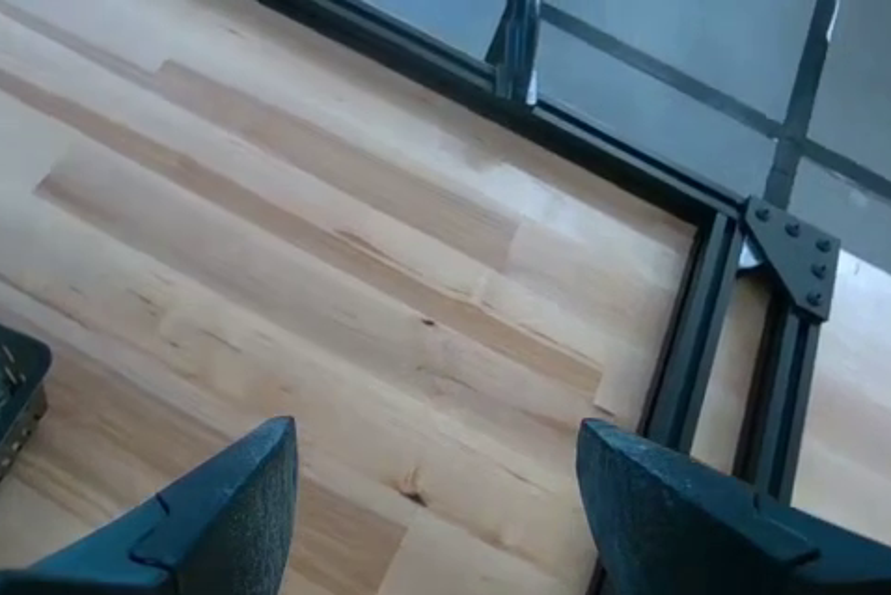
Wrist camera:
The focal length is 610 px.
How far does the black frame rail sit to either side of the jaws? Should be 195 millimetres right.
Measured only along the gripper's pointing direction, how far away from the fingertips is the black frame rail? Approx. 260 millimetres.
